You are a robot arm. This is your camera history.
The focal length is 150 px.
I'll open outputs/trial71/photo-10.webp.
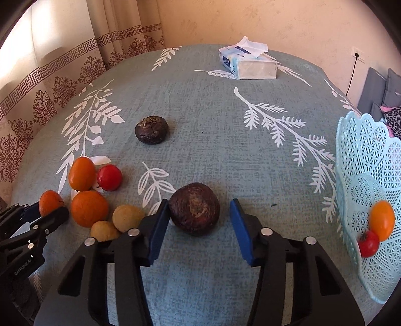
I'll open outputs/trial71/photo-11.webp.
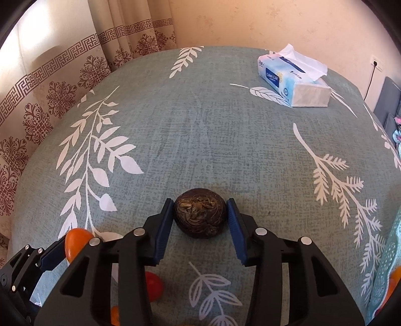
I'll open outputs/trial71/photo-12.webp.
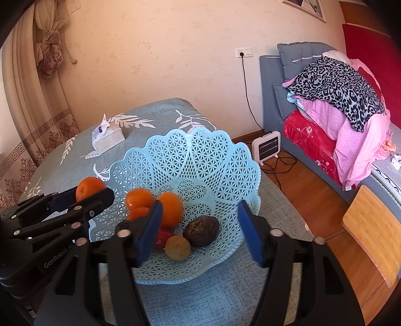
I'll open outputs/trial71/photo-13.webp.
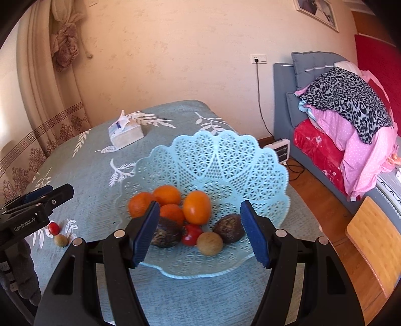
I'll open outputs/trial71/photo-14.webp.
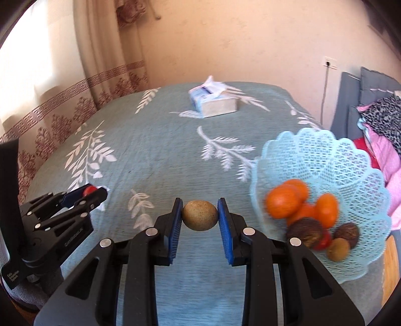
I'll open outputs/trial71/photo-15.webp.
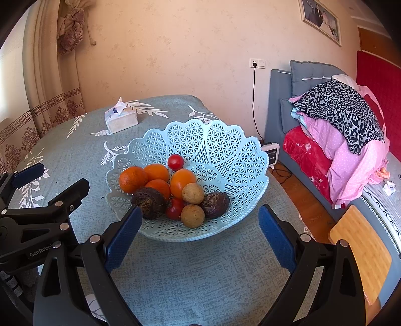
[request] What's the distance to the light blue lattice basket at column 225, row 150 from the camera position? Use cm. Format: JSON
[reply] {"result_cm": 25.2}
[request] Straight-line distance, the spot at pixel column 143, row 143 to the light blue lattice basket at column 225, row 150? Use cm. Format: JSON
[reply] {"result_cm": 14.2}
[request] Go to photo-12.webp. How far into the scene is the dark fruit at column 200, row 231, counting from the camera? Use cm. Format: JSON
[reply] {"result_cm": 13.9}
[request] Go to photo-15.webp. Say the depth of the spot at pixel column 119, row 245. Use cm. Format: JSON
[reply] {"result_cm": 6.8}
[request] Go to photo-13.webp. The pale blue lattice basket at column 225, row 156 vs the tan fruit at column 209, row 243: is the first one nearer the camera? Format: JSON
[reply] {"result": false}
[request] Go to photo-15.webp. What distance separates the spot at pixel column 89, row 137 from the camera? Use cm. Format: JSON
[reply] {"result_cm": 38.8}
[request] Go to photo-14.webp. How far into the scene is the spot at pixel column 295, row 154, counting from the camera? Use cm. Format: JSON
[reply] {"result_cm": 20.1}
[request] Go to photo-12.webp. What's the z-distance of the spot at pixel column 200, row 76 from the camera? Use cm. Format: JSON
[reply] {"result_cm": 109.7}
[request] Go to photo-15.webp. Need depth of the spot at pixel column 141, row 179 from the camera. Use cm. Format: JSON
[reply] {"result_cm": 18.6}
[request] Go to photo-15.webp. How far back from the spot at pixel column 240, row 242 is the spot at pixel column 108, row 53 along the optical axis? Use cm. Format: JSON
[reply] {"result_cm": 64.4}
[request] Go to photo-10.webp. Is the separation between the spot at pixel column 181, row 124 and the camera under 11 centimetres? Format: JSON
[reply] {"result": false}
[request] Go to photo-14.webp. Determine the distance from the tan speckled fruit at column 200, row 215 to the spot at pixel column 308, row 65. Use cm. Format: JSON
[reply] {"result_cm": 138.6}
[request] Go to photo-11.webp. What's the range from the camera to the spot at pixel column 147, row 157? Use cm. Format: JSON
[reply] {"result_cm": 16.7}
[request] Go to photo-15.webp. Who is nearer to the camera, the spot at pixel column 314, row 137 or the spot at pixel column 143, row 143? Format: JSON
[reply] {"result": "spot at pixel column 143, row 143"}
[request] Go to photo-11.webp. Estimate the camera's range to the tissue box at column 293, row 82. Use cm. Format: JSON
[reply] {"result_cm": 16.2}
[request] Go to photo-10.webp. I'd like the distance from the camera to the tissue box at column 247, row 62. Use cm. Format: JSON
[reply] {"result_cm": 23.3}
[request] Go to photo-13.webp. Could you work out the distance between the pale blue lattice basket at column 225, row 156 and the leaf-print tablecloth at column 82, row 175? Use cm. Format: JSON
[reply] {"result_cm": 36.3}
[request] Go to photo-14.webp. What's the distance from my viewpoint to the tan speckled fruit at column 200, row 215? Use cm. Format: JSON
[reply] {"result_cm": 10.6}
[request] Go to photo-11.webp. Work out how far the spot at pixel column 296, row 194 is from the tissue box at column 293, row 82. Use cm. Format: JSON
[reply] {"result_cm": 15.3}
